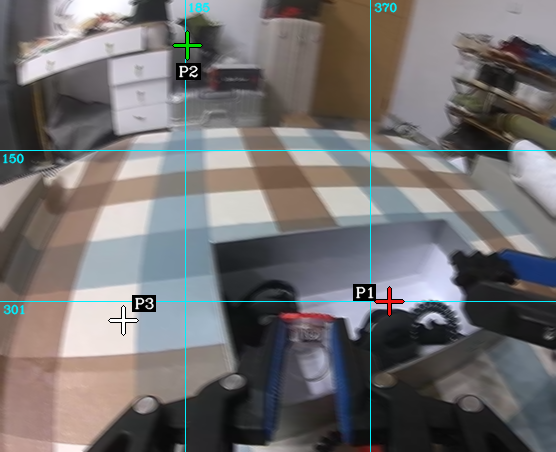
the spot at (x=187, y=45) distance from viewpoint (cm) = 156.3
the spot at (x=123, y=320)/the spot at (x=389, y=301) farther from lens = spot at (x=389, y=301)
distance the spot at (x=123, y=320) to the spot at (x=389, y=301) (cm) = 20.3
